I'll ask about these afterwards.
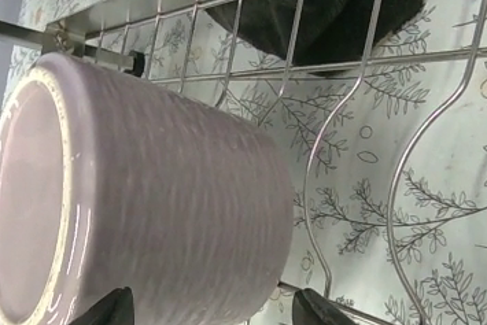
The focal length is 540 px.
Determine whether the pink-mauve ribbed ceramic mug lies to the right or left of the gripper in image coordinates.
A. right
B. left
B
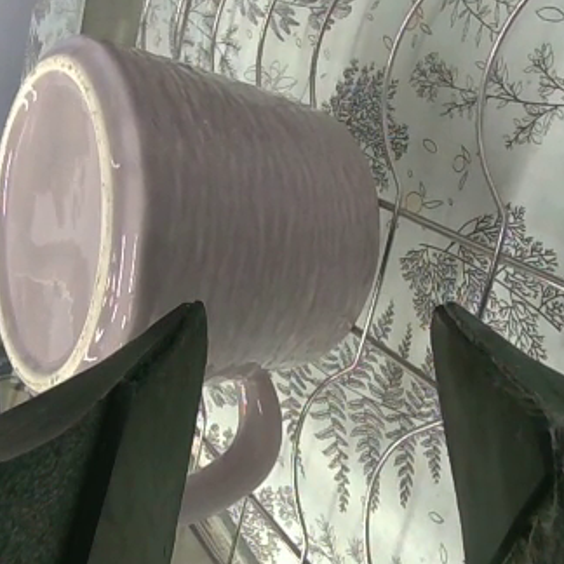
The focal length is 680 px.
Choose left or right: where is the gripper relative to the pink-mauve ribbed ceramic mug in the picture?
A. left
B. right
B
